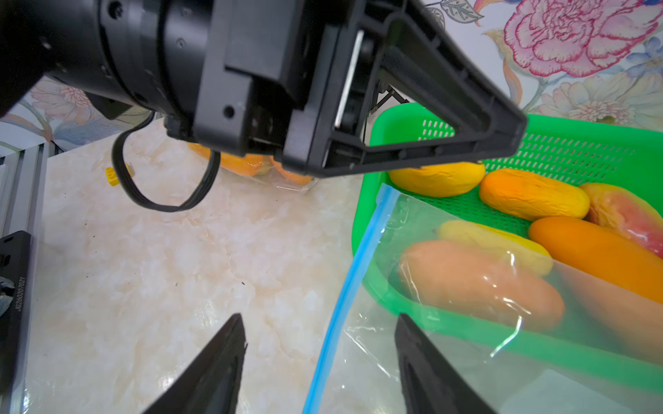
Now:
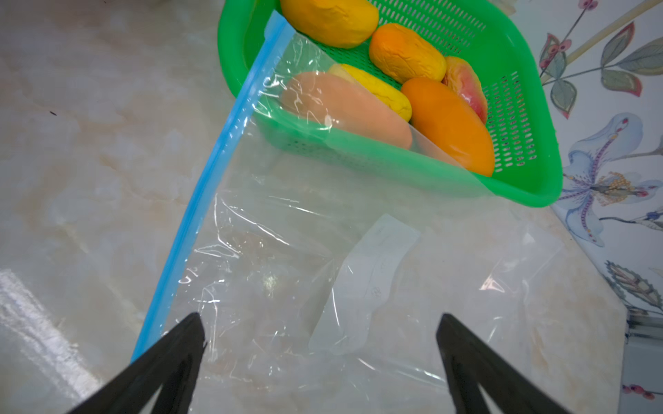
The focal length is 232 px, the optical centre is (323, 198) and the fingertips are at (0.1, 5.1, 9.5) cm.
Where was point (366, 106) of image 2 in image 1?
[491, 275]
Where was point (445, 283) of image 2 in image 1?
out of view
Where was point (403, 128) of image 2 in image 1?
[548, 295]
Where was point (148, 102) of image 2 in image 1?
[295, 268]
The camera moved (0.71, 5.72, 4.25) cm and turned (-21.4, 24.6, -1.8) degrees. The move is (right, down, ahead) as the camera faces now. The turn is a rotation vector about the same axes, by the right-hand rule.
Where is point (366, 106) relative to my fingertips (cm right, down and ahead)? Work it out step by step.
Match in image 1: (491, 275)
Lens distortion: small, but non-square pixels can throw off triangulation
Depth ~ 20.8 cm
Right of the camera ~ 3.9 cm
Down from the camera ~ -7.7 cm
From the fingertips = (right, down, depth) - fingertips = (3.9, -7.7, 20.8) - (0.1, 5.1, 9.5) = (3.8, -12.8, 11.3) cm
Between the fingers? no
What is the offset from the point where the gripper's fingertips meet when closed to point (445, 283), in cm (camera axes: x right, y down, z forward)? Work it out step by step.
Match in image 1: out of view, so can't triangulate
Depth ~ 29.1 cm
Right of the camera ~ 15.3 cm
Down from the camera ~ 9.9 cm
From the fingertips = (right, down, depth) - fingertips = (15.3, 9.9, 29.1) - (0.1, 5.1, 9.5) = (15.2, 4.8, 19.6) cm
Between the fingers? no
